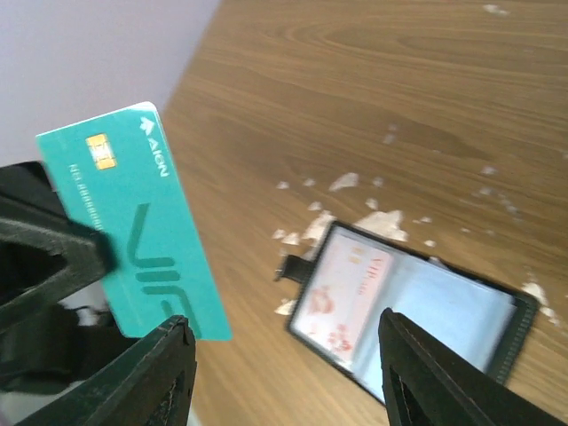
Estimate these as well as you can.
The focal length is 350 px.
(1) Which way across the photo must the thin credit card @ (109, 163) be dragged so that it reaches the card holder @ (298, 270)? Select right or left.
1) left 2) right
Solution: 2) right
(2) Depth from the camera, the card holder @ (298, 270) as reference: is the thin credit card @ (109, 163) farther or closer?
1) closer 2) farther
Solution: 1) closer
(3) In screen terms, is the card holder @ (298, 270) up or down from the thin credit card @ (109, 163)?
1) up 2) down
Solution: 2) down
